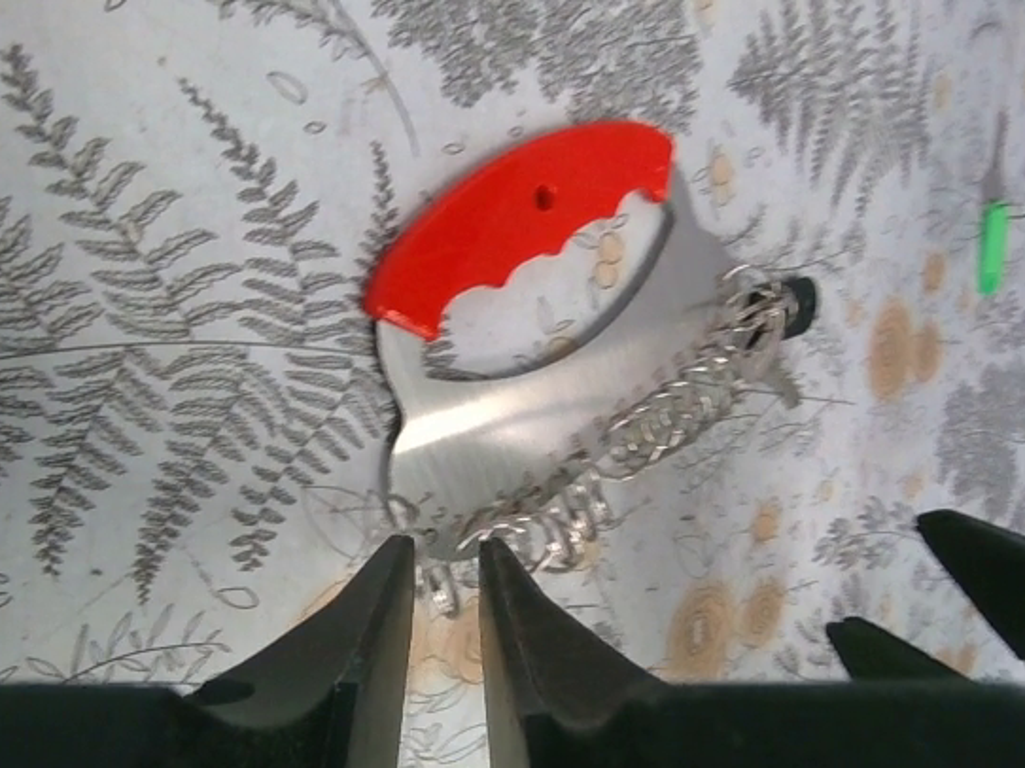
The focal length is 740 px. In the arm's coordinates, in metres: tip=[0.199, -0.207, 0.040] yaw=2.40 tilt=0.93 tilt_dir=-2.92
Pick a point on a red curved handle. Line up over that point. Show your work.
Red curved handle: pixel (566, 178)
Where the gripper would land: (358, 524)
Gap right in the picture ≈ 0.060 m
Gap up in the picture ≈ 0.087 m
Picture right, in the arm's axes = (cos(yaw), sin(yaw)) = (cos(2.40), sin(2.40)) = (-0.737, 0.675)
Picture up, in the arm's axes = (-sin(yaw), cos(yaw)) = (-0.675, -0.737)
Move = gap right * picture right + gap up * picture up = 0.060 * (-0.737, 0.675) + 0.087 * (-0.675, -0.737) = (-0.103, -0.024) m
Target = tip + move = (0.199, -0.207) + (-0.103, -0.024) = (0.096, -0.231) m
Distance to move = sqrt((-0.103)^2 + (-0.024)^2) = 0.106 m
Lined up before moving (within 0.02 m)? 0.106 >= 0.02, so no
